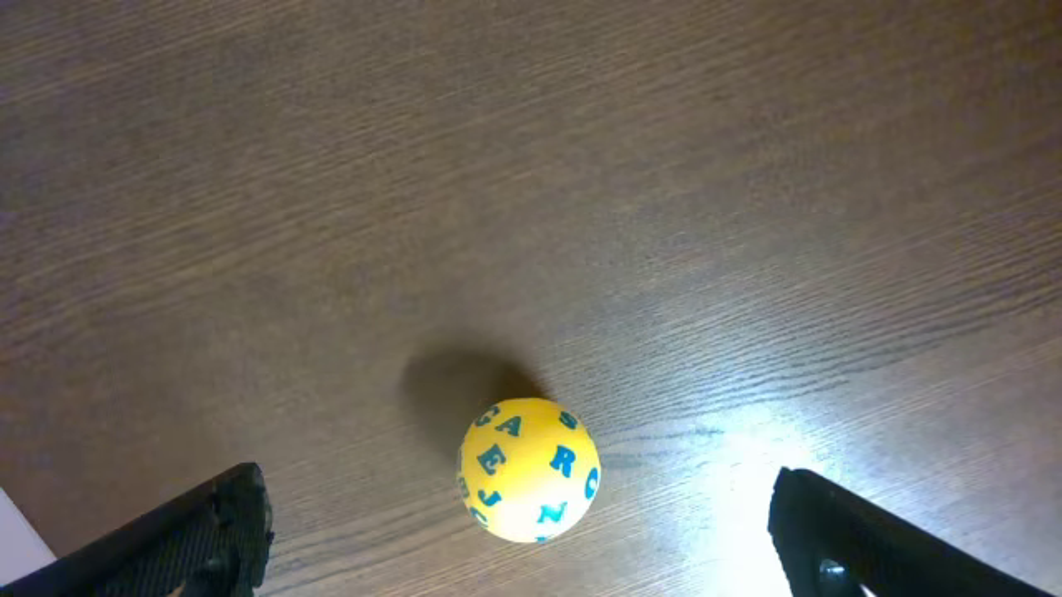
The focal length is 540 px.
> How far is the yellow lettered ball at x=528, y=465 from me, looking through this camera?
0.227 m.
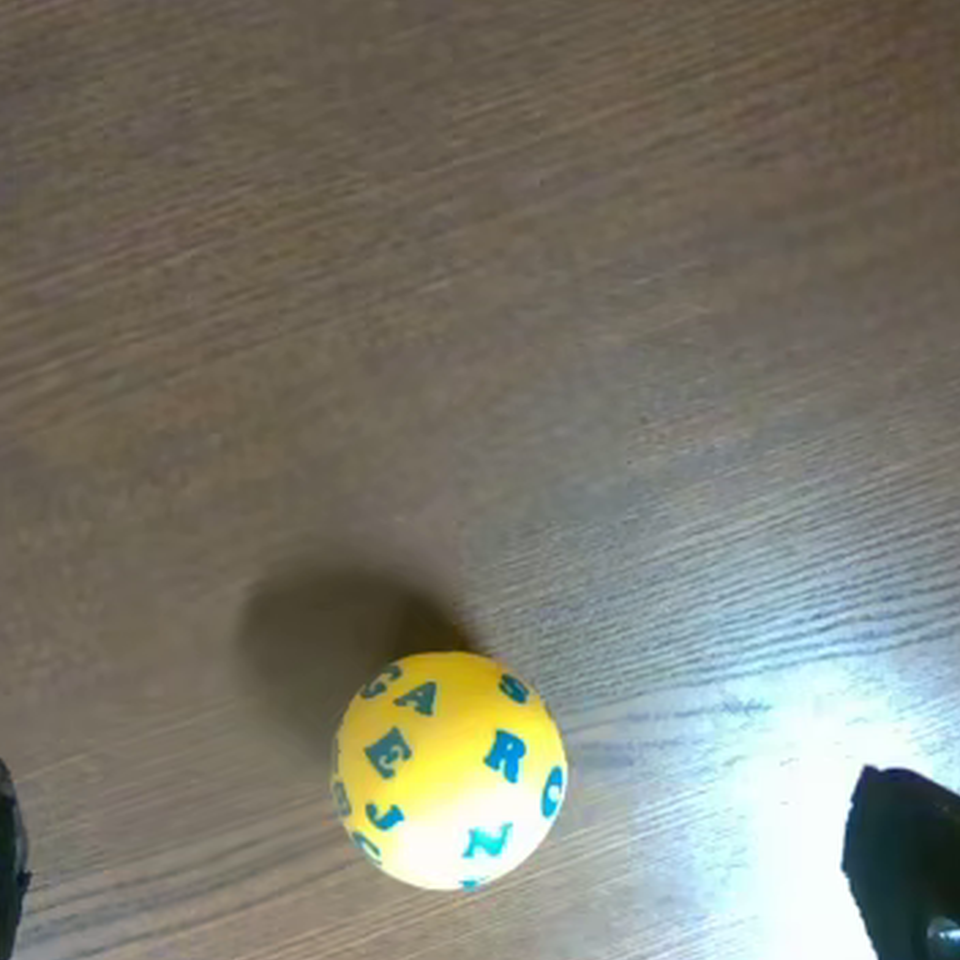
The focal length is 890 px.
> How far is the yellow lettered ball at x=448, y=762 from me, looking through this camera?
0.227 m.
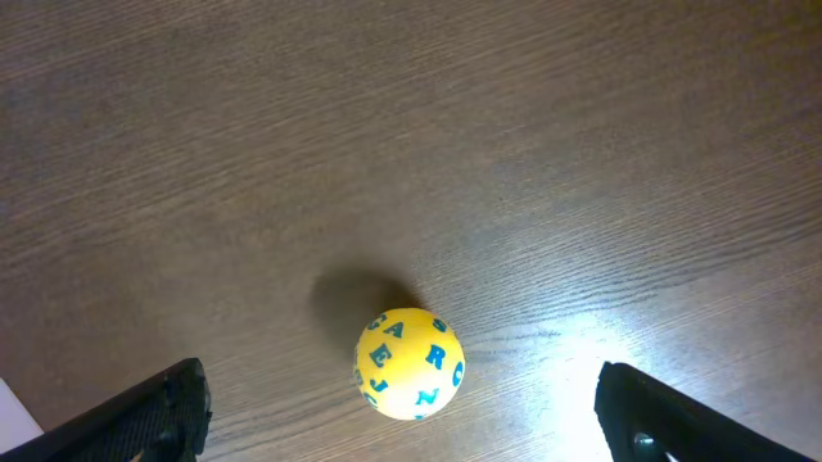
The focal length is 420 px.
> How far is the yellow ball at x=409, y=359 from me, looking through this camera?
0.227 m.
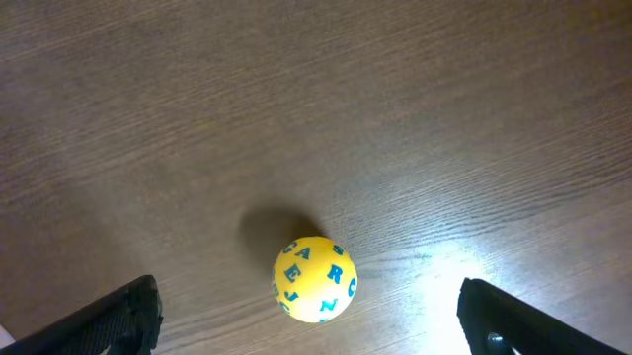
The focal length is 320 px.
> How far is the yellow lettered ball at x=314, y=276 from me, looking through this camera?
0.227 m.
